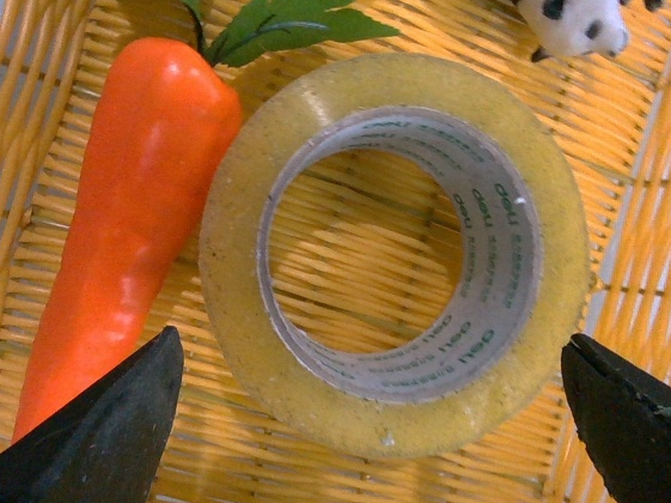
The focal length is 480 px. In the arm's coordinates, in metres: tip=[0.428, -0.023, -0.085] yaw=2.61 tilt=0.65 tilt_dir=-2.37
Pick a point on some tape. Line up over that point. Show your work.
Tape: at (386, 413)
Spot straight below the gripper: (305, 325)
Offset right in the image ≈ 0.014 m
Offset up in the image ≈ -0.020 m
Image right, in the arm's axes = (cos(yaw), sin(yaw)) = (cos(2.61), sin(2.61)) = (-0.862, 0.507)
Image up, in the arm's axes = (-sin(yaw), cos(yaw)) = (-0.507, -0.862)
Move = offset right × image right + offset up × image up = 0.014 × (-0.862, 0.507) + (-0.020) × (-0.507, -0.862) = (-0.002, 0.024) m
Goal = tip + move = (0.428, -0.023) + (-0.002, 0.024) = (0.426, 0.001) m
Length of the move = √((-0.002)² + 0.024²) = 0.024 m
Lined up before moving (within 0.02 m)? 0.024 ≥ 0.02, so no
